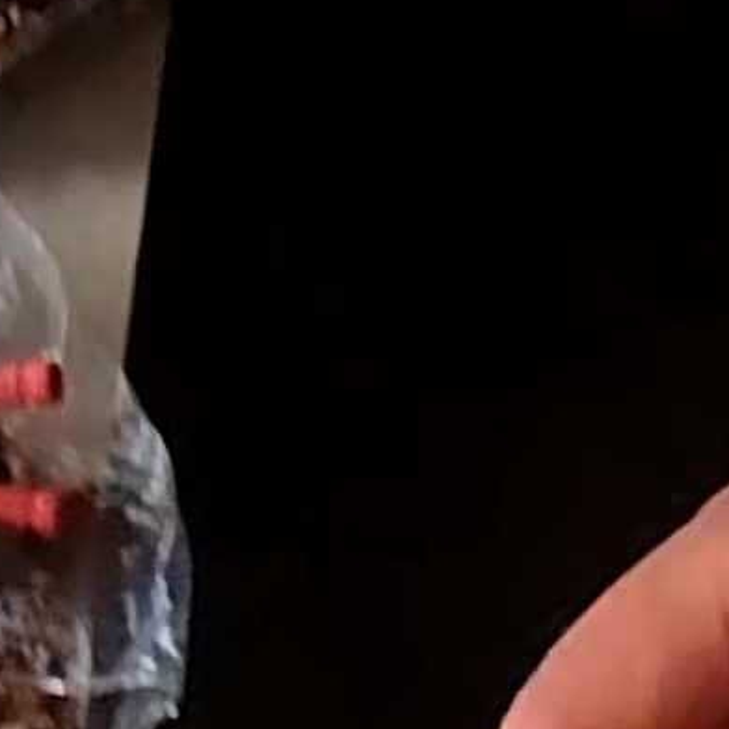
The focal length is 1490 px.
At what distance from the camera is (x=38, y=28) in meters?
0.48

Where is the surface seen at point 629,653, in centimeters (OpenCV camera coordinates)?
(3.5, 3.8, 20.8)

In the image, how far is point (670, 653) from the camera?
0.676ft

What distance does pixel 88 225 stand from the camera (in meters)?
0.49

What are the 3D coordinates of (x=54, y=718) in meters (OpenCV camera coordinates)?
(-0.082, 0.094, 0.395)

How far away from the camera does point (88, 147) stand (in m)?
0.50

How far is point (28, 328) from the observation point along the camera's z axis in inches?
17.38

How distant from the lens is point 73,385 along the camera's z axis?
0.45 metres

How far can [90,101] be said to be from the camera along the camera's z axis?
1.642 feet

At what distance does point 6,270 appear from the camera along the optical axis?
0.44m

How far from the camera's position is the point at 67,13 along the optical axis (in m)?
0.49
